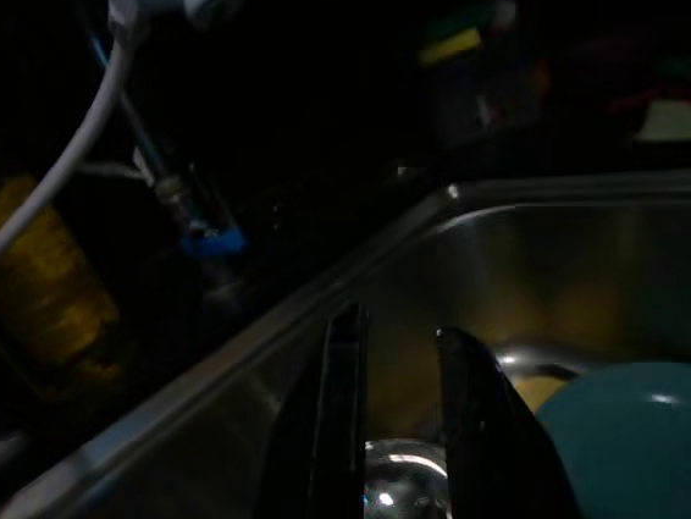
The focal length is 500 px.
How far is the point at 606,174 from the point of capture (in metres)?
0.431

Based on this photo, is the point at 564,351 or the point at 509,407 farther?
the point at 564,351

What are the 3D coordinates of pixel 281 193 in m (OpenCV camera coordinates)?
(-0.070, -0.073, 0.551)

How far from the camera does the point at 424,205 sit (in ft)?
1.713

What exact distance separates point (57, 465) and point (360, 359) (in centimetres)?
35.0

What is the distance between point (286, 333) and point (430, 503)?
180mm

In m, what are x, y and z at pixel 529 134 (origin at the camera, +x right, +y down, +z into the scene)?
(0.214, -0.145, 0.568)

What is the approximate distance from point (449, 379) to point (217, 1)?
0.239 metres

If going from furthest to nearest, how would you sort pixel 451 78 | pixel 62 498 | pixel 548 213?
pixel 451 78, pixel 548 213, pixel 62 498

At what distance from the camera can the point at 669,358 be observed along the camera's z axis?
43.4cm

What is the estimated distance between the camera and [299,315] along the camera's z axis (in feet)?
1.417

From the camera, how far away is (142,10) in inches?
9.51

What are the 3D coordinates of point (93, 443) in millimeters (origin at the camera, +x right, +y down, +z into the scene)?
(-179, 131, 356)

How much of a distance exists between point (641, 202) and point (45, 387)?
49.9cm

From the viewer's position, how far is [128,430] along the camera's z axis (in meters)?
0.364

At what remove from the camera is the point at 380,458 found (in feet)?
1.403

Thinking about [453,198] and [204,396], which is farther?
[453,198]

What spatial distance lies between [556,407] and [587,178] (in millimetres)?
207

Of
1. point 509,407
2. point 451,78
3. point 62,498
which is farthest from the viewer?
point 451,78

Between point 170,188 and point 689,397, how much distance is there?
18.25 inches

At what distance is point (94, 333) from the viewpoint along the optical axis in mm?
405

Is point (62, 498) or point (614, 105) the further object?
point (614, 105)

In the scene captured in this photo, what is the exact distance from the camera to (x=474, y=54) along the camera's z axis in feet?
1.910
